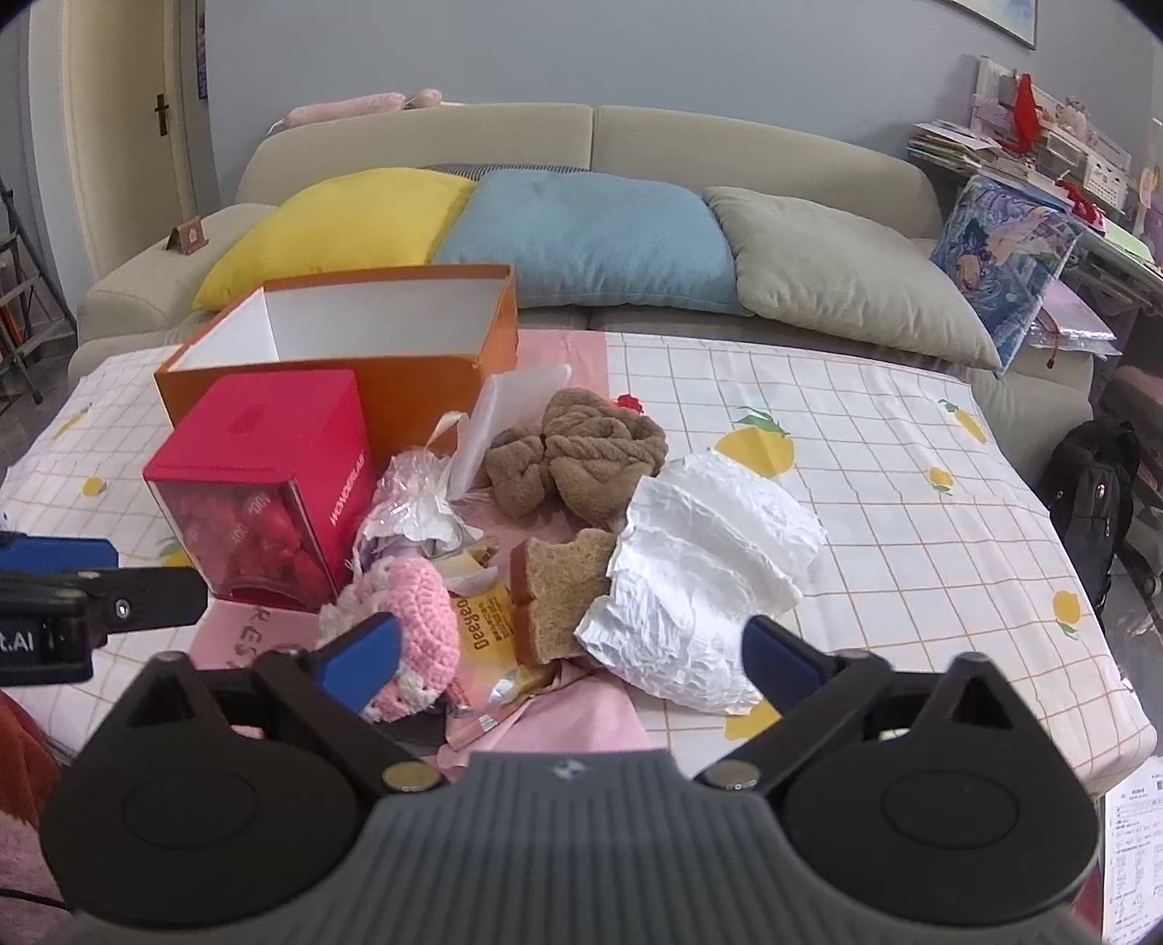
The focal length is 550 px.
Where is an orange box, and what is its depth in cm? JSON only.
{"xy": [421, 336], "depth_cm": 55.5}
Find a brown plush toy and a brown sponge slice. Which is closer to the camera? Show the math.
Brown plush toy: at (591, 451), depth ≈ 37.9 cm
Brown sponge slice: at (554, 582), depth ≈ 27.6 cm
Depths: 27.6 < 37.9
Closer to the camera: brown sponge slice
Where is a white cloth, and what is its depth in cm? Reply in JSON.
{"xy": [712, 549], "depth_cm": 29.7}
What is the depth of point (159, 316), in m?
0.735
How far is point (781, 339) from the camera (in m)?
0.690
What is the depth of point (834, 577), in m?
0.371
